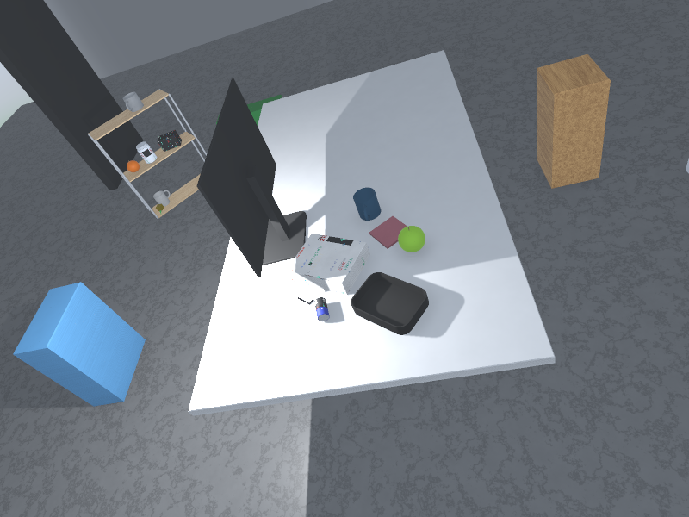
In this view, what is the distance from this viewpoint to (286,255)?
147.4 cm

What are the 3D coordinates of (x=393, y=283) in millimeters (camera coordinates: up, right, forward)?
(-70, 135, 1271)

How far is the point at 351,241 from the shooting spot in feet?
4.46

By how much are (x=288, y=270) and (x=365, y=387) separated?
17.13 inches

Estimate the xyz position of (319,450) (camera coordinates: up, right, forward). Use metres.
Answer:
(-0.692, -0.089, 1.659)

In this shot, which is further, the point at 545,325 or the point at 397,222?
the point at 545,325

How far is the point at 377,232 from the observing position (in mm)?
1423

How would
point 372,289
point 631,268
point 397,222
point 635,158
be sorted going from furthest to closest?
point 635,158
point 631,268
point 397,222
point 372,289

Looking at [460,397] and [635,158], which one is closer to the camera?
[460,397]

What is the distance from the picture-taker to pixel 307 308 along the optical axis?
51.59 inches

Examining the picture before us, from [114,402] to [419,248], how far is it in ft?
5.36

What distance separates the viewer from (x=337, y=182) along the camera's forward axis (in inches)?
65.93

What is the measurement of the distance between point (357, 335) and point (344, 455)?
65.1cm

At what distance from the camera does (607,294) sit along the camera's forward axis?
1730 mm

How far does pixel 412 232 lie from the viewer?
128.8cm

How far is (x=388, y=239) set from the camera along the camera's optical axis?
1389 mm

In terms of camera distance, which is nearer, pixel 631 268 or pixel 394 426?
pixel 394 426

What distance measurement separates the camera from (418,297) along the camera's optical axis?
1.22 metres

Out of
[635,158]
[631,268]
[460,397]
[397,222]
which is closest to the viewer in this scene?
[397,222]

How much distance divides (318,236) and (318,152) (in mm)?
554

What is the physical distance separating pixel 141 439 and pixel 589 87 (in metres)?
2.31

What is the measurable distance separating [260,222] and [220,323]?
1.067 ft

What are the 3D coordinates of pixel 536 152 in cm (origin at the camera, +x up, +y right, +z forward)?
(54.5, 99.0, 237.2)
